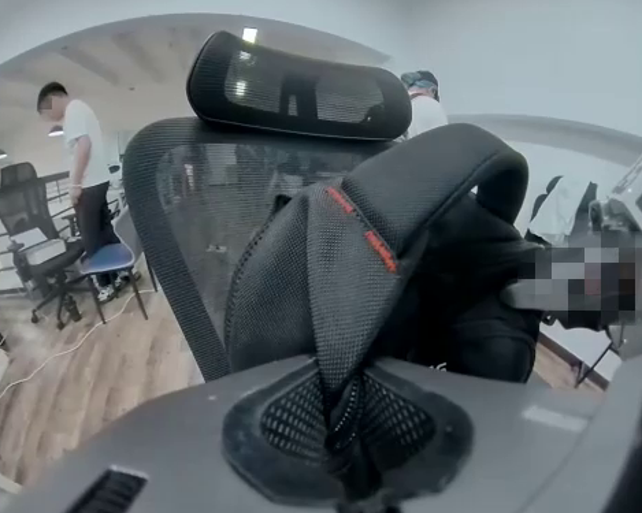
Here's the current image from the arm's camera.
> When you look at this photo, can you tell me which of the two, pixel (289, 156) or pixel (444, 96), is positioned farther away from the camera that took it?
pixel (444, 96)
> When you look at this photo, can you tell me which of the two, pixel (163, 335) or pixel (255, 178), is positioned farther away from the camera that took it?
pixel (163, 335)
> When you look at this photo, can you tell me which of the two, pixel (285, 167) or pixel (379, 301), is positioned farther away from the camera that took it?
pixel (285, 167)
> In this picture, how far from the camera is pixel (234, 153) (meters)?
about 0.249 metres
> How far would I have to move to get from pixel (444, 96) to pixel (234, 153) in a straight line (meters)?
about 2.031 metres
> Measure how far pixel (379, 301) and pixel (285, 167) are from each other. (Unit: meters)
about 0.255 metres
